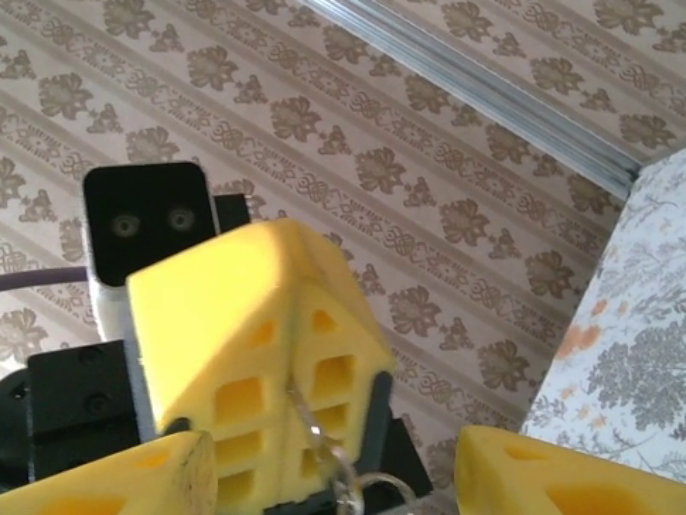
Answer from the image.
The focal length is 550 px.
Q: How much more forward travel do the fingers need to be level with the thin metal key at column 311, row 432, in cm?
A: The approach depth from the fingertips to the thin metal key at column 311, row 432 is about 1.6 centimeters.
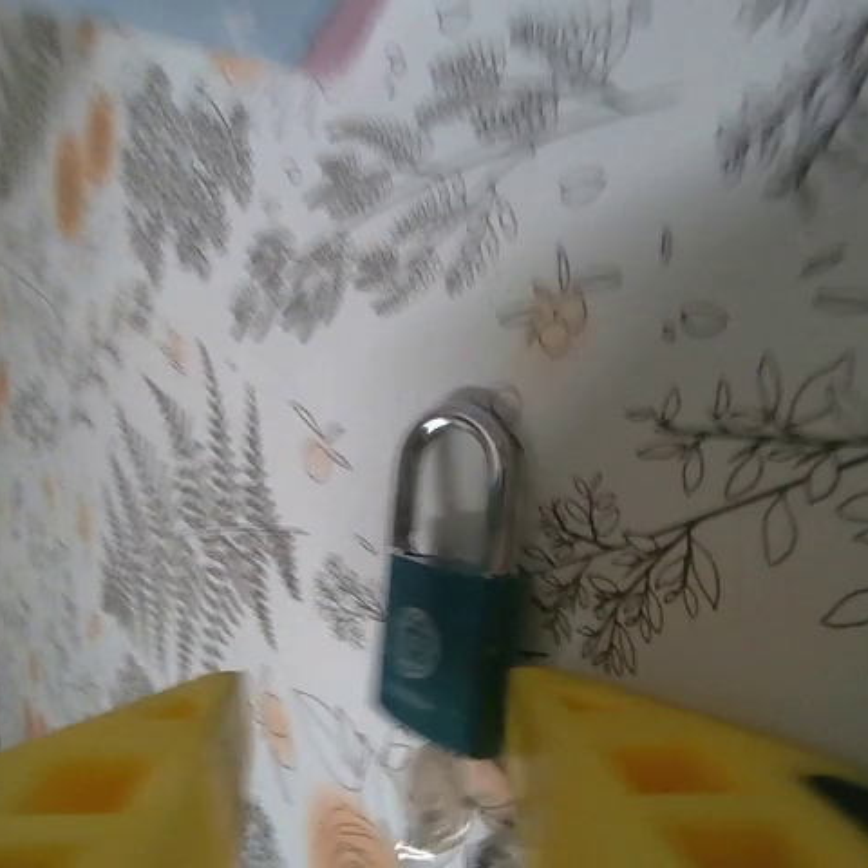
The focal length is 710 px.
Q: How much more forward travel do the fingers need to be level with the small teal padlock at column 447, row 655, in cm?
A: The approach depth from the fingertips to the small teal padlock at column 447, row 655 is about 0.8 centimeters.
